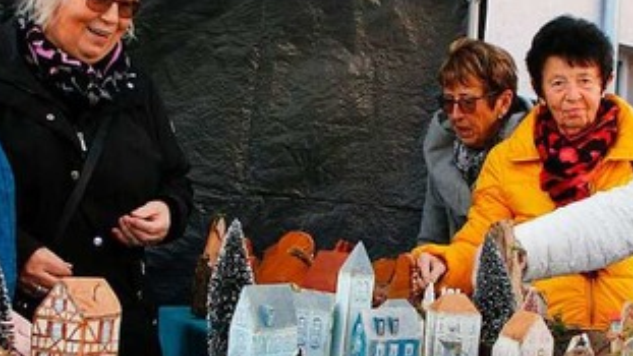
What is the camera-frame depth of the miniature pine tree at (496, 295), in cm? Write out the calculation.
Opposite edges: (499, 225), (486, 350)
True size across the view ≈ 23.7 cm
Apparent size = √((499 − 486)² + (350 − 225)²) = 126 px
Focal length ≈ 1080 px
Depth = focal length × true size ÷ apparent size = 1080 × 23.7 ÷ 126 = 203.1 cm
